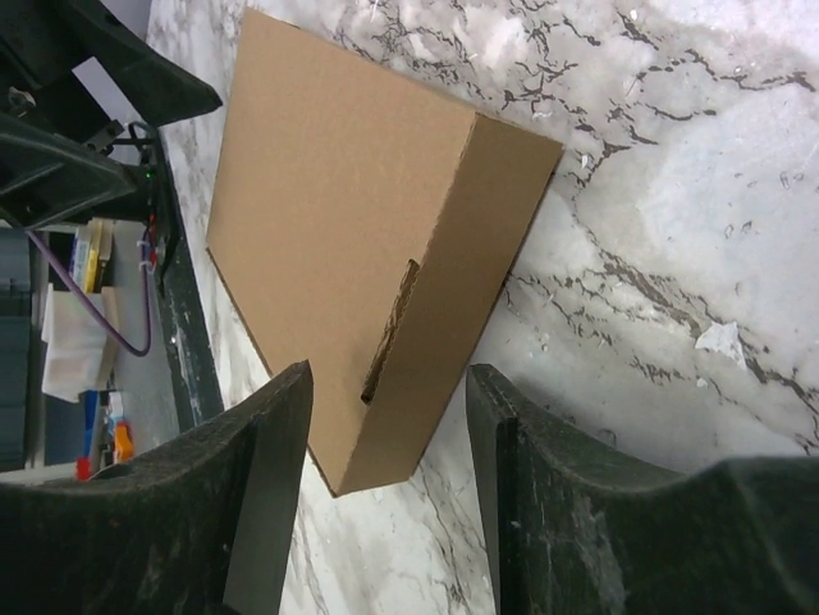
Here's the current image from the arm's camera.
[request] Am I, at my fingertips, closer than 9.3 centimeters to the plain brown cardboard paper box at pixel (376, 204)?
A. No B. Yes
[reply] B
